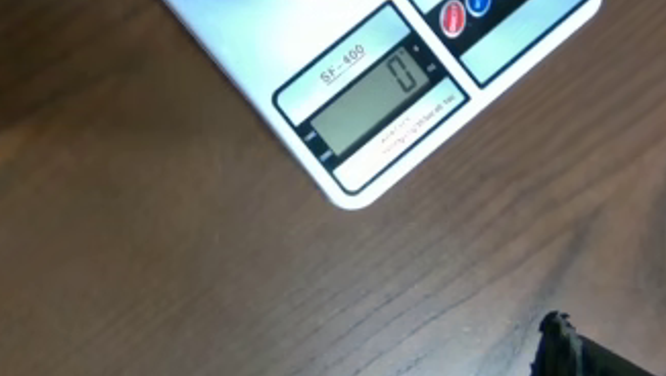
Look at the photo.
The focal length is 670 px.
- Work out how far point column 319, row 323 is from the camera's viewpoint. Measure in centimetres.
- ~29.8cm
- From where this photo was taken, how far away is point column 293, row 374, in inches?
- ~11.7in
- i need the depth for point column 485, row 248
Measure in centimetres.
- ~30.8cm
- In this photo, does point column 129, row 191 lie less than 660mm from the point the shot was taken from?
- yes
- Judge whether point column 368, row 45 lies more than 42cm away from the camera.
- no
